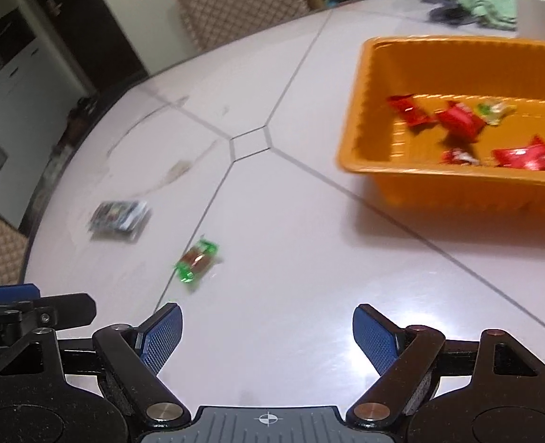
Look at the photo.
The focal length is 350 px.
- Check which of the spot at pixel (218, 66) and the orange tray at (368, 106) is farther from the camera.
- the spot at pixel (218, 66)
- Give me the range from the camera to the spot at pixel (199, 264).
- around 304 mm
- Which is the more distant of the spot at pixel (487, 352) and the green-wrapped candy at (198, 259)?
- the green-wrapped candy at (198, 259)
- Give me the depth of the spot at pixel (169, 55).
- around 1414 mm
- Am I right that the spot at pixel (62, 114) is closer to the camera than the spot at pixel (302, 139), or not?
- no
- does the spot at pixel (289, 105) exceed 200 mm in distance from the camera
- yes
